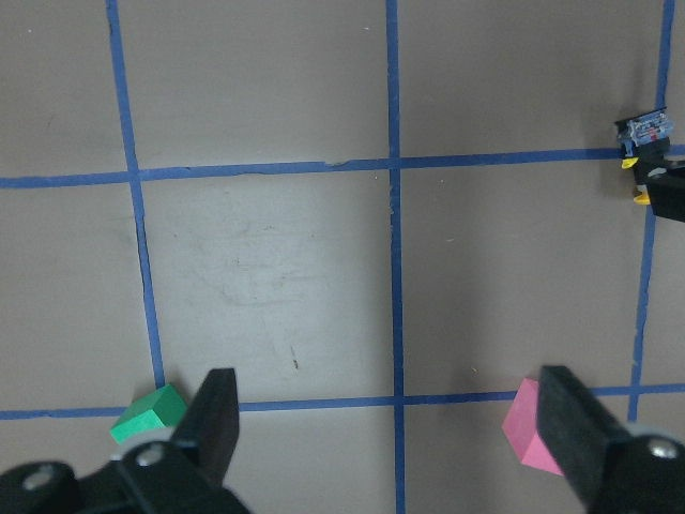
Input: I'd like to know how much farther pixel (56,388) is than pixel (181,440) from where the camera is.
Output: Pixel (56,388) is 0.389 m farther back.
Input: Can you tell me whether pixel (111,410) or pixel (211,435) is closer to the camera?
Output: Pixel (211,435) is nearer the lens.
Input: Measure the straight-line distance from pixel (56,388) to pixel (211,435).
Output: ~0.469 m
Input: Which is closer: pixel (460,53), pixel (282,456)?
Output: Pretty sure it's pixel (460,53).
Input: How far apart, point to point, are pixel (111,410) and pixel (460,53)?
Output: Just about 0.477 m.
